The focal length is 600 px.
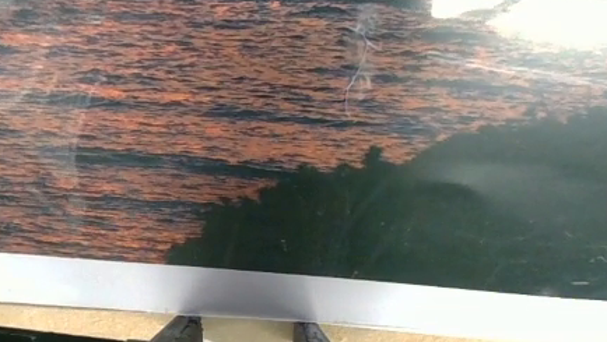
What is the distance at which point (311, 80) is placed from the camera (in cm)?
10.5

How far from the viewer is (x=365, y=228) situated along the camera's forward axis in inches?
4.88

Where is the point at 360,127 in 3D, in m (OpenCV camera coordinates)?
(0.010, -0.008, 0.110)

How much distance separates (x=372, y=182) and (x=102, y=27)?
56mm

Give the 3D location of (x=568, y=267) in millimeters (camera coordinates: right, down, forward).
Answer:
(57, 21, 130)

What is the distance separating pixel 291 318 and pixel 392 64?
68 mm

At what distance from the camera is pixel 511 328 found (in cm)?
14.2

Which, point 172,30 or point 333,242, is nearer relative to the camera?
point 172,30

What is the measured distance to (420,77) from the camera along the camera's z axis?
10.4 centimetres

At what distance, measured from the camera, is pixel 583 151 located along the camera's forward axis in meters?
0.111

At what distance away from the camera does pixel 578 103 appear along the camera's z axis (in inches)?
4.14

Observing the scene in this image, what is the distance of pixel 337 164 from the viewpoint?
0.375 feet

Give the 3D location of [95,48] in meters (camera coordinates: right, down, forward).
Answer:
(-0.035, -0.021, 0.103)

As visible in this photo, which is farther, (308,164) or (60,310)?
(60,310)

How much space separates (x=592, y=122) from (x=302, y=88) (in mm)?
51

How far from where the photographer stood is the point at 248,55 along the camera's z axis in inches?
4.04

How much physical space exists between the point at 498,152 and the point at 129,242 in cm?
7.8

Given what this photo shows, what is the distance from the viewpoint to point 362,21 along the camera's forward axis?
99 millimetres

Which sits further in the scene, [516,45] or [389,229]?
[389,229]

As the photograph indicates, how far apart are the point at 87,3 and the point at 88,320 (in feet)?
0.269

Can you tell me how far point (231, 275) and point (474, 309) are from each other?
2.23 inches
